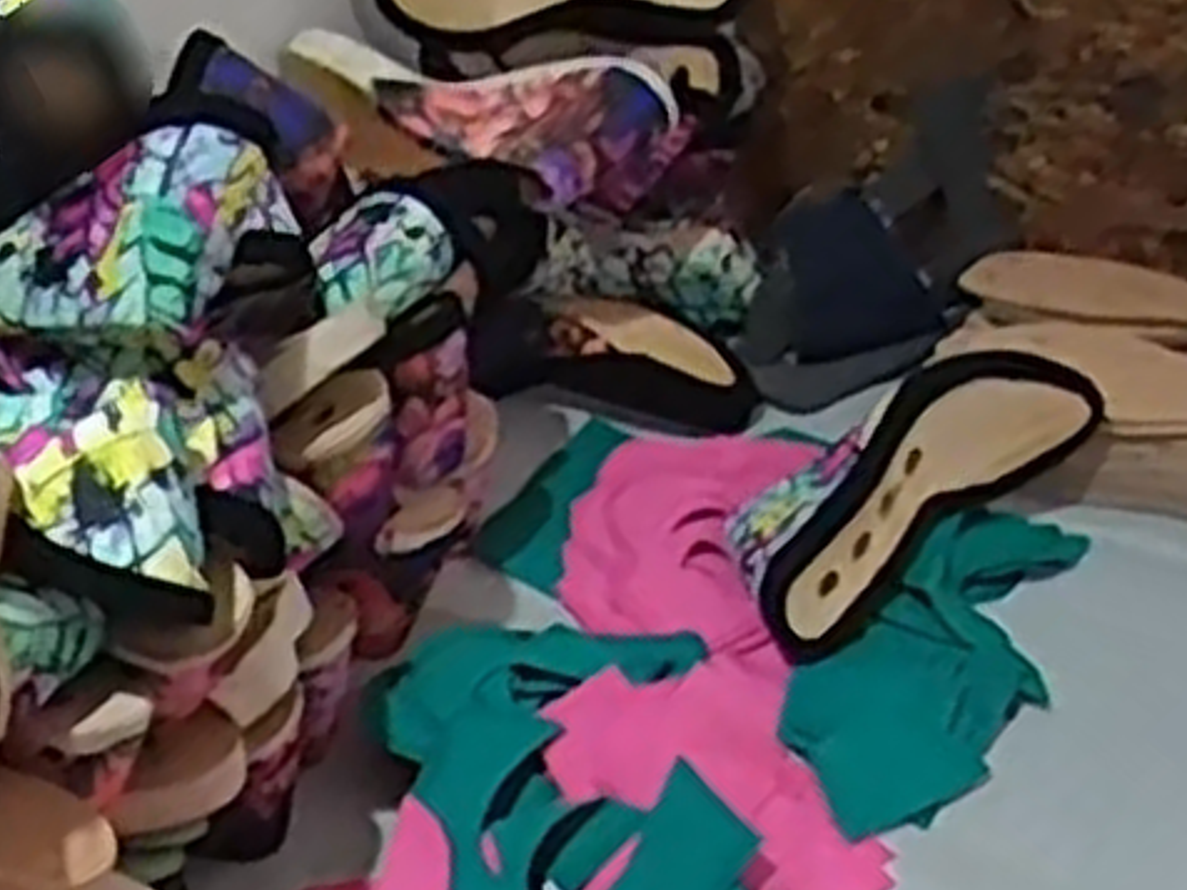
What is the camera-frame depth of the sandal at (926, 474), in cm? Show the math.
Edges: (763, 620), (1073, 367)
Actual span across the view ≈ 21.1 cm
Span in the image = √((1073 - 763)² + (620 - 367)²) = 400 px
Focal length ≈ 1760 px
Depth = focal length × actual span / span in the image = 1760 × 21.1 / 400 = 92.8 cm
